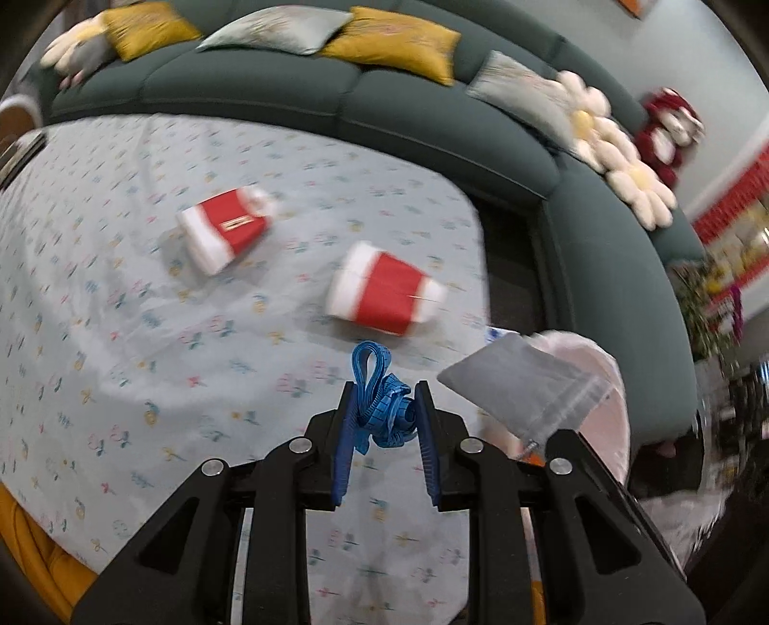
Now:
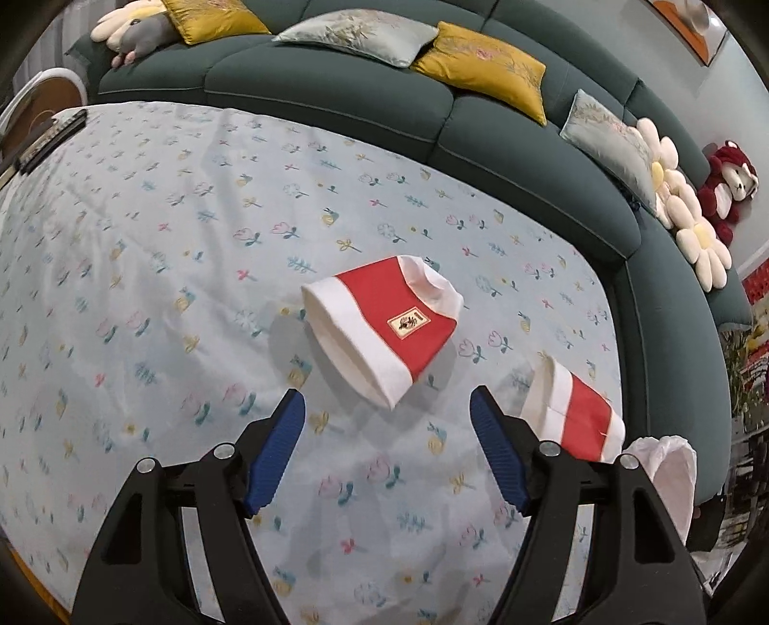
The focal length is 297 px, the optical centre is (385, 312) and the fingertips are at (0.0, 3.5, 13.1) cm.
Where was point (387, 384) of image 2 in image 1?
[213, 256]
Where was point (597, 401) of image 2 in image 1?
[408, 272]
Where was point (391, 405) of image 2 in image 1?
[215, 269]
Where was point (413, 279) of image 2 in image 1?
[246, 199]
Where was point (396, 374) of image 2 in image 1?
[219, 250]
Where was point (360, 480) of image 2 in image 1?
[205, 331]
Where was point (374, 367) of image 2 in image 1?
[204, 245]
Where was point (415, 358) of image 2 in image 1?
[233, 240]
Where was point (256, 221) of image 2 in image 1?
[163, 188]
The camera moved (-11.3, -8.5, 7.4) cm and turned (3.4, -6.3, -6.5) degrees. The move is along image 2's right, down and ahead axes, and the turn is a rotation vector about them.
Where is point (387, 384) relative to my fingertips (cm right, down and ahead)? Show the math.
Same point in image 1: (213, 256)
Lens distortion: too large to triangulate
Depth by eye ≈ 15.0 cm
Right of the camera = (x − centre x) × depth ÷ focal length = (387 − 385) × 15.0 ÷ 297 = 0.1 cm
Down from the camera = (y − centre y) × depth ÷ focal length = (384 − 312) × 15.0 ÷ 297 = 3.6 cm
Offset = (right, down, depth) − fingertips = (0.1, 3.6, 15.0) − (0.0, 3.5, 13.1) = (0.1, 0.1, 1.9) cm
If I closed now, would that point be between the fingertips? no
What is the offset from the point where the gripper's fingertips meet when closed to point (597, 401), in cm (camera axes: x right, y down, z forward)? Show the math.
Same point in image 1: (408, 272)
Lens distortion: too large to triangulate
Depth by eye ≈ 17.8 cm
Right of the camera ≈ 16.4 cm
Down from the camera ≈ 6.9 cm
Offset = (right, down, depth) − fingertips = (16.4, 6.9, 17.8) − (0.0, 3.5, 13.1) = (16.4, 3.4, 4.7) cm
If I closed now, would that point be between the fingertips? no
